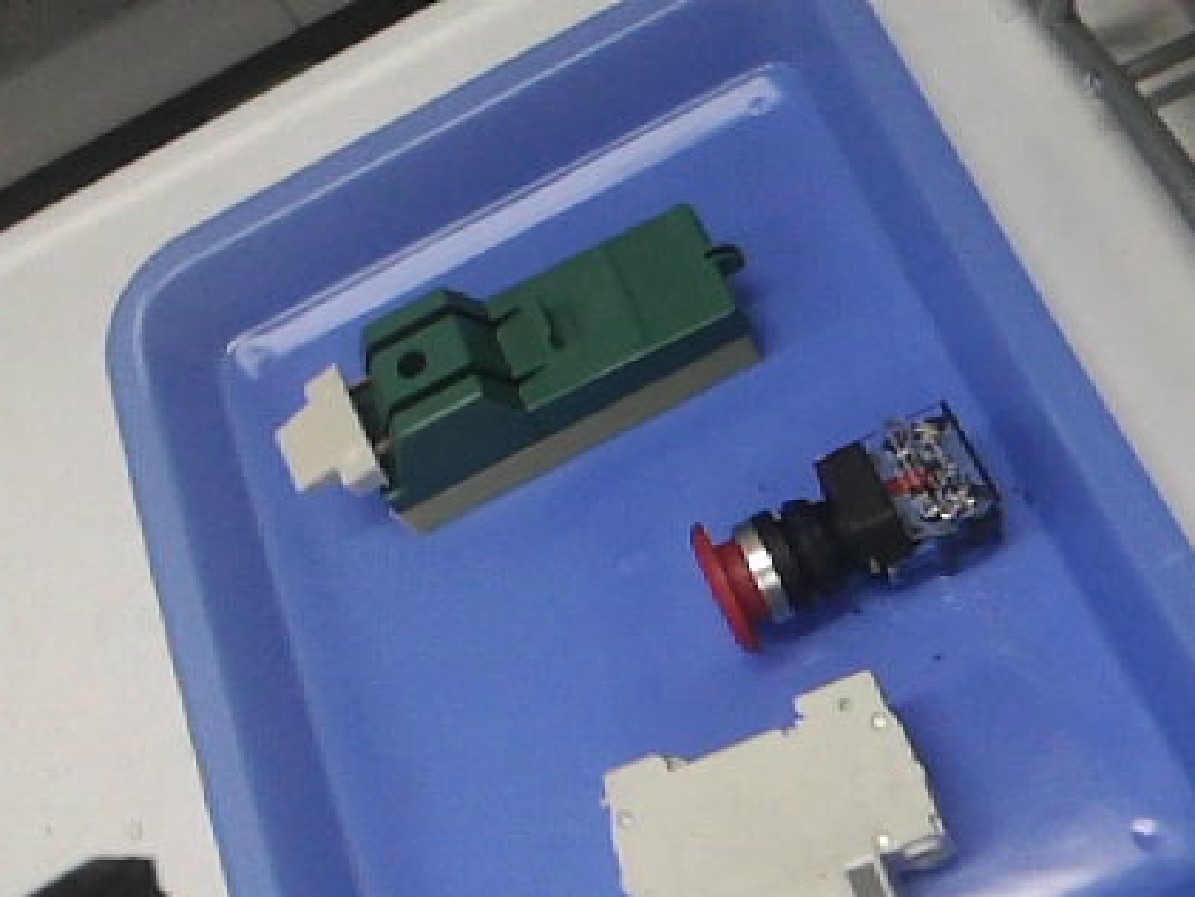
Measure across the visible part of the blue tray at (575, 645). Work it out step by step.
Actual span ~ 25.6 cm
Endpoints: (211, 807), (1103, 412)
Apparent span = sqrt((1103 - 211)**2 + (807 - 412)**2) = 976 px
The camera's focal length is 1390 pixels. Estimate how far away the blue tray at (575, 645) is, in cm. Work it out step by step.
Depth = focal length * actual span / apparent span = 1390 * 25.6 / 976 = 36.5 cm
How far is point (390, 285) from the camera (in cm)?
45.5
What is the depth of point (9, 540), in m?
0.47
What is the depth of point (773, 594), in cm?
35.4
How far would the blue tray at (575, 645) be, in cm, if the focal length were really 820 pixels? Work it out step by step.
Depth = focal length * actual span / apparent span = 820 * 25.6 / 976 = 21.5 cm
